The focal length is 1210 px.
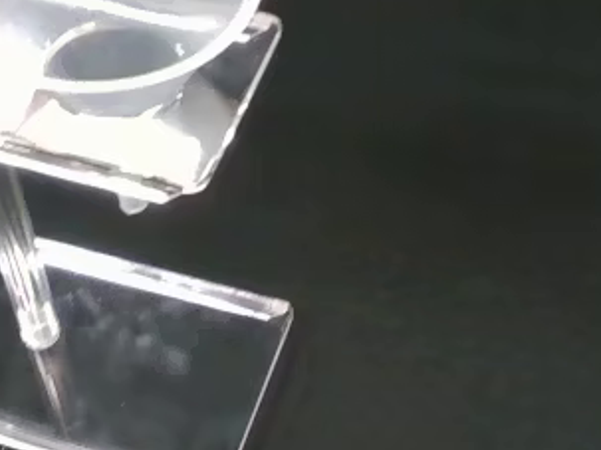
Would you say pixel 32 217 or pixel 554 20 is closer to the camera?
pixel 32 217

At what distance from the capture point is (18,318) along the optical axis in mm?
490

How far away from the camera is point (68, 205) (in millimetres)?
563

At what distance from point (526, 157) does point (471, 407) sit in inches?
5.54

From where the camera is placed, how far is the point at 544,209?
0.559 meters

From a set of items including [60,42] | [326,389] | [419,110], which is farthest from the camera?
[419,110]

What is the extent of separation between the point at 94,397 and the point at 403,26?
0.266 m

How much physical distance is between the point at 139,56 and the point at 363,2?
12.02 inches

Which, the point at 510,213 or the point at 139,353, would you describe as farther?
the point at 510,213

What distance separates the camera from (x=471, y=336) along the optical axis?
51.5cm

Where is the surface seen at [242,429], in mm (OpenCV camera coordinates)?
(-23, 82, 485)

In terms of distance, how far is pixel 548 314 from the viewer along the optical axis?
52.2cm

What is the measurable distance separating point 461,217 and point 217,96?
223mm

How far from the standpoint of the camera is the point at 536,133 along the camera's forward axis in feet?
1.933

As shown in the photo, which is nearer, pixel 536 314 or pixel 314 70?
pixel 536 314

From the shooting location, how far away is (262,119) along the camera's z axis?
1.959 ft

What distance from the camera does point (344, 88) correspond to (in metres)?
0.610

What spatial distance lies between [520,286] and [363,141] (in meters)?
0.108

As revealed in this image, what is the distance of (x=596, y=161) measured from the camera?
0.577 metres

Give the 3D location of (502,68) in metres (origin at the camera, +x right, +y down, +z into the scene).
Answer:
(0.101, -0.079, 0.618)

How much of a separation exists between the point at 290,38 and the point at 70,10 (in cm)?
27.4

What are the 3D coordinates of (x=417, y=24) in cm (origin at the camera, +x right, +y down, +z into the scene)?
(6.1, -10.5, 64.0)

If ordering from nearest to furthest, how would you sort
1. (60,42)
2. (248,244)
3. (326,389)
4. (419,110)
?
(60,42) → (326,389) → (248,244) → (419,110)
